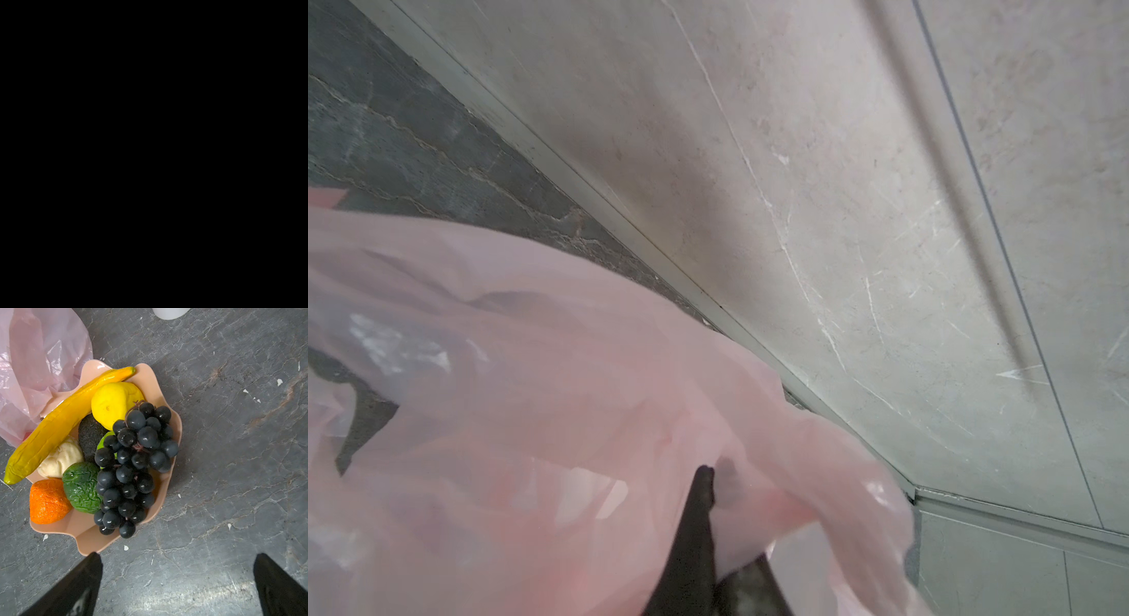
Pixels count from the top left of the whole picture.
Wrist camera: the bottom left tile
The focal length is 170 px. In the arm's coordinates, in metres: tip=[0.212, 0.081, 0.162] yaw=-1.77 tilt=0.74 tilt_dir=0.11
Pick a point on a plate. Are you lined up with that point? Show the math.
Plate: pixel (77, 525)
Where the gripper would land if lowered straight down: (207, 526)
Error right in the image ≈ -0.176 m
Error up in the image ≈ 0.003 m
Image right, in the arm's axes = (cos(yaw), sin(yaw)) = (cos(-1.77), sin(-1.77)) = (-0.198, -0.980)
Image up, in the arm's axes = (-sin(yaw), cos(yaw)) = (0.980, -0.198)
Move = error right × image right + error up × image up = -0.176 × (-0.198, -0.980) + 0.003 × (0.980, -0.198) = (0.038, 0.172) m
Target = tip + move = (0.212, 0.081) + (0.038, 0.172) = (0.250, 0.253) m
Distance to move = √(0.038² + 0.172²) = 0.176 m
Lined up (within 0.02 m)? 0.176 ≥ 0.02, so no
